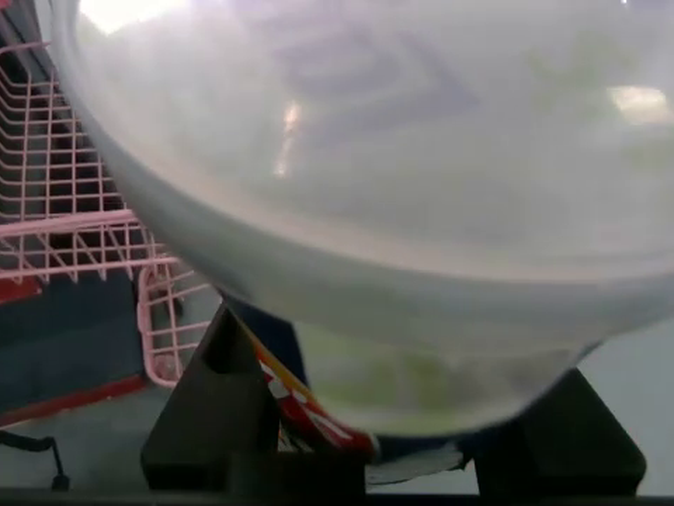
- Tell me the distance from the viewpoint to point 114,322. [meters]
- 0.909 meters or so.
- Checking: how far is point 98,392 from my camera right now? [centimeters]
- Looks like 88.5 centimeters.
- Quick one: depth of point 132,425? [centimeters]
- About 90.7 centimeters.
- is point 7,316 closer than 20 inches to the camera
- No
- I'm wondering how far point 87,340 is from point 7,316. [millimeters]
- They're about 176 millimeters apart.
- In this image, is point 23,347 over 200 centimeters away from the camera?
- No
